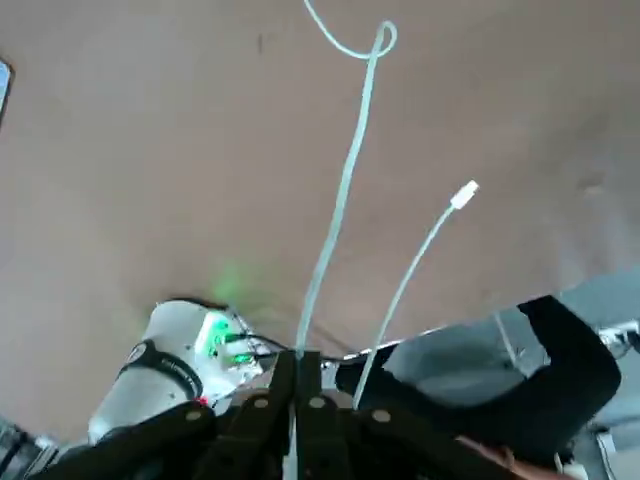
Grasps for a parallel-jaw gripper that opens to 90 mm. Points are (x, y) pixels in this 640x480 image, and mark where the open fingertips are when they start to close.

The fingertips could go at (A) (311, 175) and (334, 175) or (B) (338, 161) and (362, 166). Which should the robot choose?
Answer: B

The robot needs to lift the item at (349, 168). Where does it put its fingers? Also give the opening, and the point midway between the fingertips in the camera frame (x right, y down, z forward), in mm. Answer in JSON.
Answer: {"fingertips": [[333, 182], [356, 184]], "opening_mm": 31, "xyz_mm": [32, -86, 538]}

